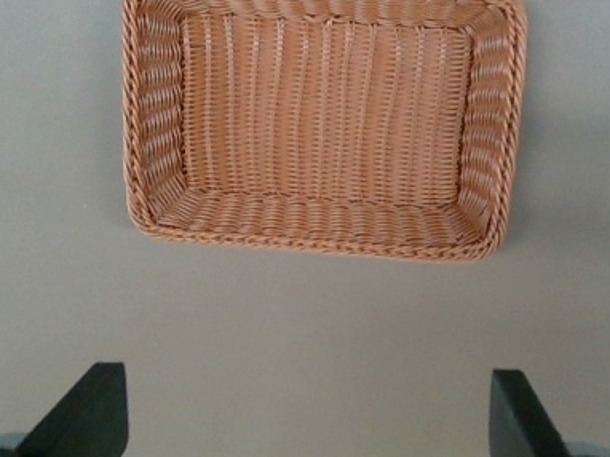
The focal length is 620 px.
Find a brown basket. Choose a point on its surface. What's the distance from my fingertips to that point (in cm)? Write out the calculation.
Where the fingertips would meet: pixel (309, 402), depth ≈ 16.4 cm
Brown basket: pixel (323, 112), depth ≈ 59.7 cm
Forward = object depth − fingertip depth = 59.7 − 16.4 = 43.3 cm
Right of the fingertips ≈ -1.4 cm
Down from the fingertips ≈ -11.6 cm
Total distance = √(forward² + right² + down²) = √(43.3² + (-1.4)² + (-11.6)²) = 44.8 cm
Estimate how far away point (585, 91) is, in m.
0.59
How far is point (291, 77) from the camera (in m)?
0.59
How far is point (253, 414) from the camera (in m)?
0.67
